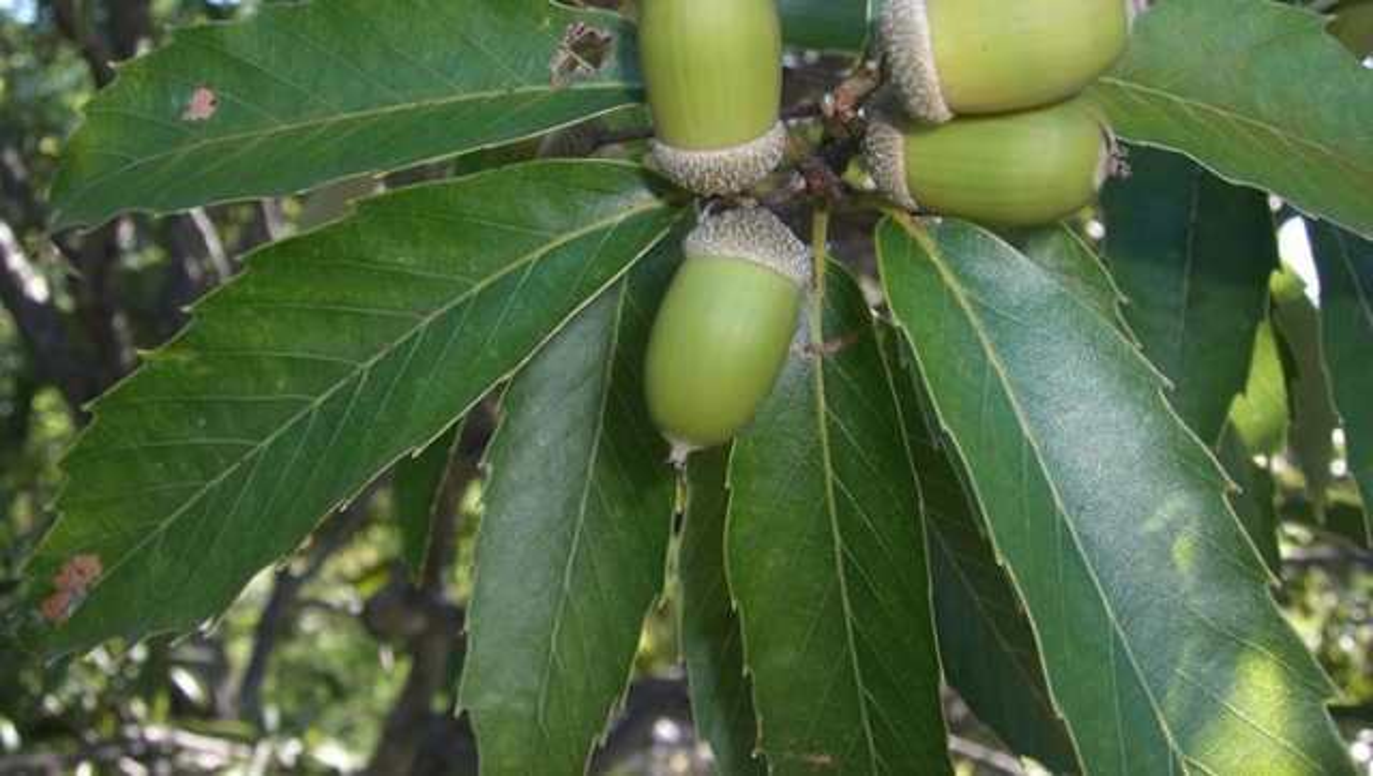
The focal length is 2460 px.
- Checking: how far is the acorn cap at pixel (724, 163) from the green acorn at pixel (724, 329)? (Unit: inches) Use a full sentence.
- The direct distance between the acorn cap at pixel (724, 163) and the green acorn at pixel (724, 329) works out to 0.7 in.
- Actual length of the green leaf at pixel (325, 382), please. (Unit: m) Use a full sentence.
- Based on the photo, the length of the green leaf at pixel (325, 382) is estimated at 0.085 m.
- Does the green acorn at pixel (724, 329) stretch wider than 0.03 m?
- nope
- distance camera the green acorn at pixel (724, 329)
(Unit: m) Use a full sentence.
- In camera coordinates, the green acorn at pixel (724, 329) has a depth of 0.259 m.
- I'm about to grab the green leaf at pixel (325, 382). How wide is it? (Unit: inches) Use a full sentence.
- A gripper closing on the green leaf at pixel (325, 382) needs an opening of about 1.1 in.
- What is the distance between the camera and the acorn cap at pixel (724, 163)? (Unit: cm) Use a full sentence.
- The distance from the camera to the acorn cap at pixel (724, 163) is 26.4 cm.
